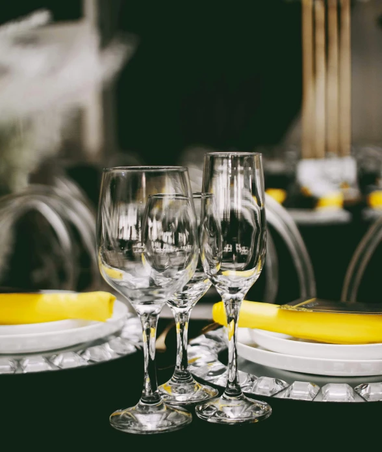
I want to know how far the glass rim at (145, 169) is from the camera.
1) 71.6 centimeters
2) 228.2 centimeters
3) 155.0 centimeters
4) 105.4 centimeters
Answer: 1
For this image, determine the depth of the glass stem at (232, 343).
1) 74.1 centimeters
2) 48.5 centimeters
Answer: 1
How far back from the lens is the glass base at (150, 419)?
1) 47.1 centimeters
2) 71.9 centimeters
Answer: 2
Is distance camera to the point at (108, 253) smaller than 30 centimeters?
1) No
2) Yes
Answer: 1
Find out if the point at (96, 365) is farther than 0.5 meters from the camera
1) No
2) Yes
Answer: 2
